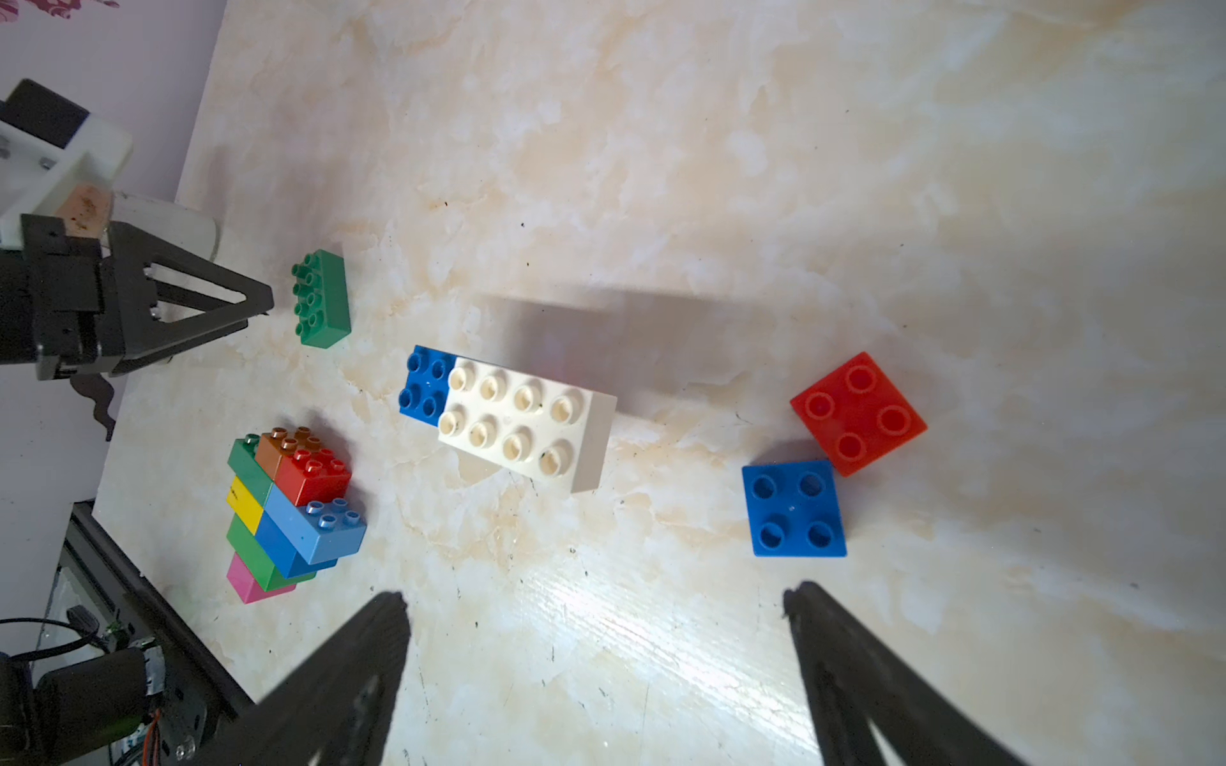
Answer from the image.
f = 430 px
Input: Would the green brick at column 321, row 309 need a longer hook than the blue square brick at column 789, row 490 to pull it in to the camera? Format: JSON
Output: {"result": "yes"}
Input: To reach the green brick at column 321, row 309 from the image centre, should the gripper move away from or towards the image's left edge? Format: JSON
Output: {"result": "towards"}
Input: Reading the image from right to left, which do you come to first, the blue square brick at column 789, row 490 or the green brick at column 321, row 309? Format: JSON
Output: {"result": "the blue square brick"}
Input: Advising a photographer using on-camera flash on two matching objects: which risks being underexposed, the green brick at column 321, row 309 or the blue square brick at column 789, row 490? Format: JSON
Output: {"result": "the green brick"}
